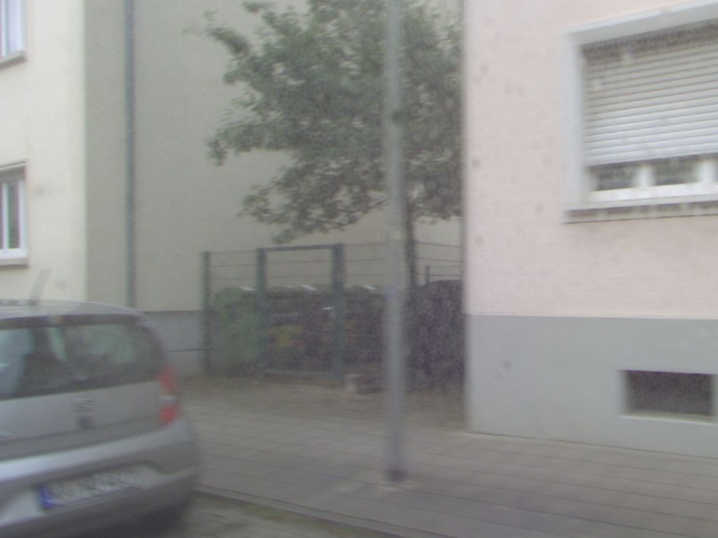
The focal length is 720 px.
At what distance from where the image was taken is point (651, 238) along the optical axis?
573 cm

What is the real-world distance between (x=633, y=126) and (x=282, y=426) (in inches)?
178

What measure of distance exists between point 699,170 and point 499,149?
6.14 feet

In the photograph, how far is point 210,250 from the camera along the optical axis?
41.3 feet

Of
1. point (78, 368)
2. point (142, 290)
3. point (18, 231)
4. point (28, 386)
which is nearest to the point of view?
point (28, 386)

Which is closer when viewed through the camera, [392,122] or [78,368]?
[78,368]

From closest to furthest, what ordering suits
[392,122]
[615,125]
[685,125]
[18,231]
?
[392,122] < [685,125] < [615,125] < [18,231]

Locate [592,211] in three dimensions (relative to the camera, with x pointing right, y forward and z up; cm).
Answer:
(203, 601, 48)

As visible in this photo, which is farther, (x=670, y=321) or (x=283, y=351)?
(x=283, y=351)

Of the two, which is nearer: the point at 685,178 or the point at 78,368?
the point at 78,368

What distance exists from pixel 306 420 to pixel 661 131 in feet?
15.3

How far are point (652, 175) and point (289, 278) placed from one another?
28.9 feet

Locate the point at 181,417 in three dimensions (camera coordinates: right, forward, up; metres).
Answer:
(-1.07, 4.67, -0.89)

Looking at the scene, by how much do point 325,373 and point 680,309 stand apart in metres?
7.57

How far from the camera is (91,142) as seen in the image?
36.6 ft

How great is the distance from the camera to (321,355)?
12.7 meters

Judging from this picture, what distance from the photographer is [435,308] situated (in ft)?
31.8

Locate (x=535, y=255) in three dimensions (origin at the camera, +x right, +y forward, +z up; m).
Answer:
(1.63, 6.45, 0.12)

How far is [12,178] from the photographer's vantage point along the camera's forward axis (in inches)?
511

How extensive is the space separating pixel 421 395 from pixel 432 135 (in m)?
3.21

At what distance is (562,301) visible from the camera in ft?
20.5

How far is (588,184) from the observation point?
20.6ft

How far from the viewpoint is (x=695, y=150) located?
18.6 ft
